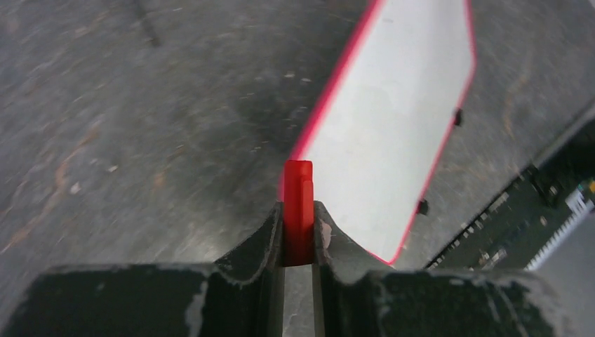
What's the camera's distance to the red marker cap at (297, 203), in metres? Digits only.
0.113

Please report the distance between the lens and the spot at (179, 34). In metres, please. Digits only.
0.414

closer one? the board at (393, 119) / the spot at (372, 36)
spot at (372, 36)

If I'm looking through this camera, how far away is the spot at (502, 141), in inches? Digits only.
20.1

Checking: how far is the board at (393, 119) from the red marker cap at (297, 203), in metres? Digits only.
0.235

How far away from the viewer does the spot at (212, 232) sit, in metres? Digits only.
0.397

